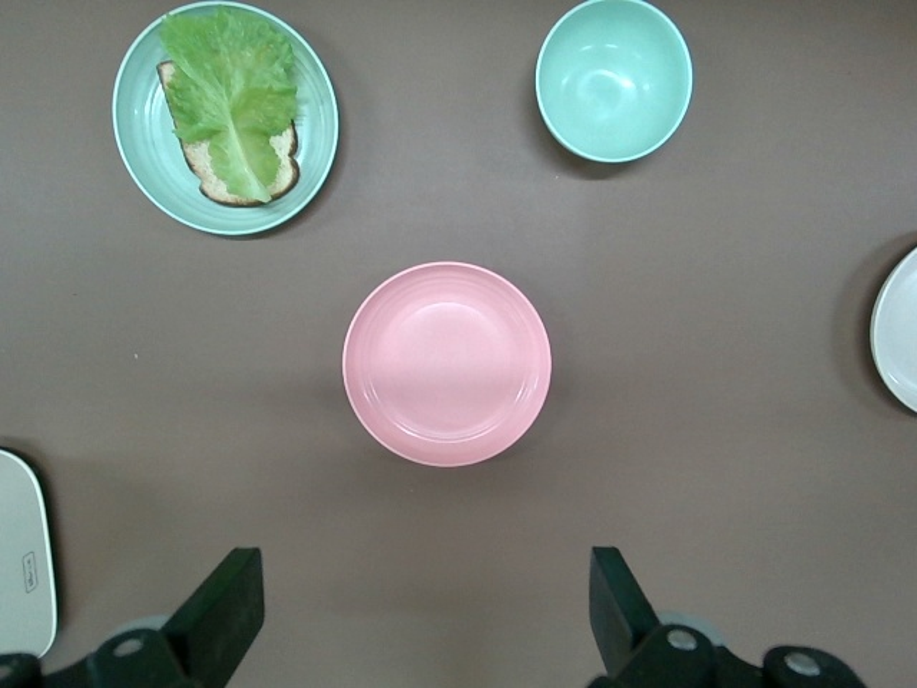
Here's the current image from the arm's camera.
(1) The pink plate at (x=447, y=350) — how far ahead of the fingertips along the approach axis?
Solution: 39.0 centimeters
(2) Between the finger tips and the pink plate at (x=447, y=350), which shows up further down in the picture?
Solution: The finger tips
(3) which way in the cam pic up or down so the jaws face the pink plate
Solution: Up
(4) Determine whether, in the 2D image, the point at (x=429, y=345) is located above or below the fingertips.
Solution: Above
